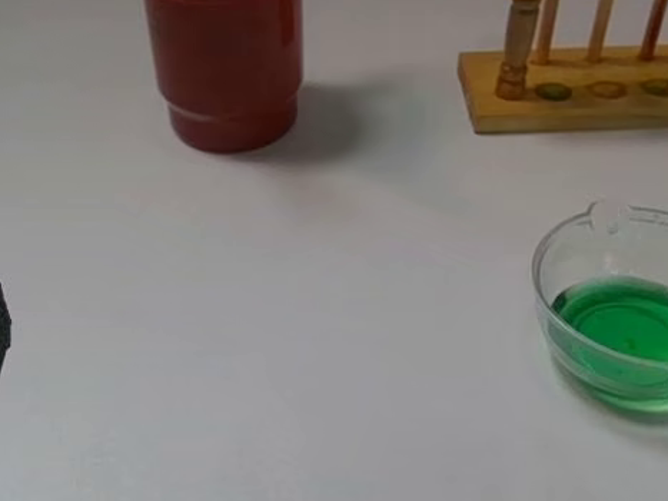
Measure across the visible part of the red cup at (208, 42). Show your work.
Real size: about 7.4 cm
Edge pixels: (153, 53), (301, 24)
Size in pixels = sqrt((301 - 153)^2 + (53 - 24)^2) = 151 px
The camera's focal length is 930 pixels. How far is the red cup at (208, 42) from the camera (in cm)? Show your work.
Depth = focal length * real size / size in pixels = 930 * 7.4 / 151 = 45.6 cm
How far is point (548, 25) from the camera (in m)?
0.489
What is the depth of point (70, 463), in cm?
35.2
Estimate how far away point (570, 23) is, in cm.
56.2
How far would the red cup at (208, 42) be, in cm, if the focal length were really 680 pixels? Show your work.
Depth = focal length * real size / size in pixels = 680 * 7.4 / 151 = 33.3 cm
